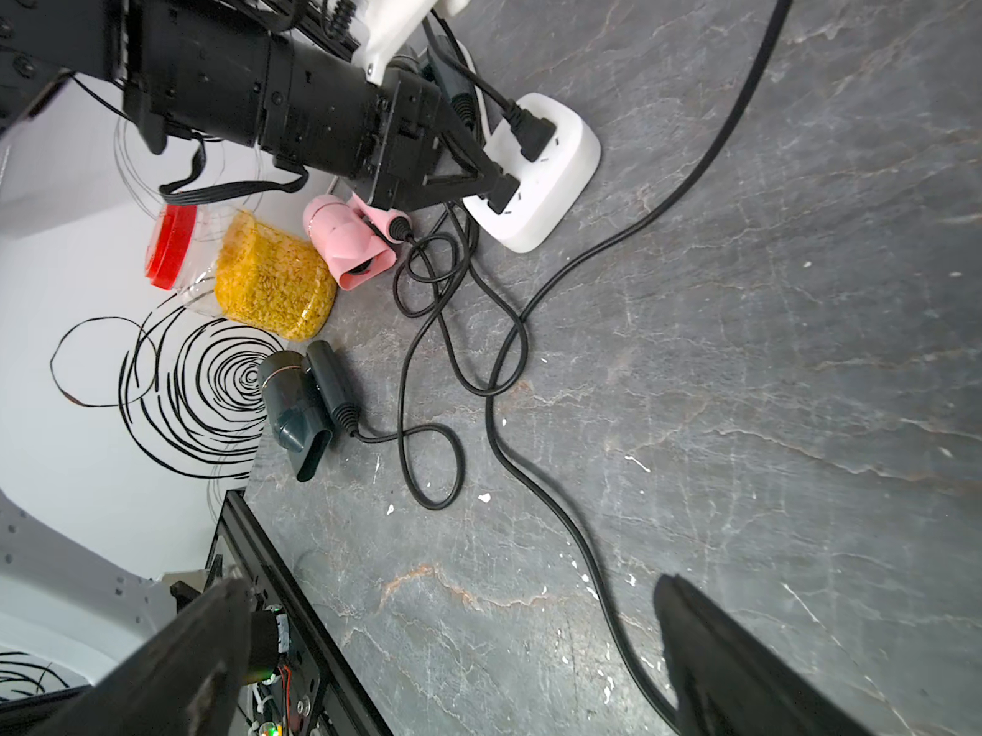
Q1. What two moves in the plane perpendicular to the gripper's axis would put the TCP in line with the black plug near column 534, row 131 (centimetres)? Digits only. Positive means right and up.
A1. (+5.6, +9.2)

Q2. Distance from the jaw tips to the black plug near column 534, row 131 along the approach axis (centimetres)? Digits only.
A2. 27.8

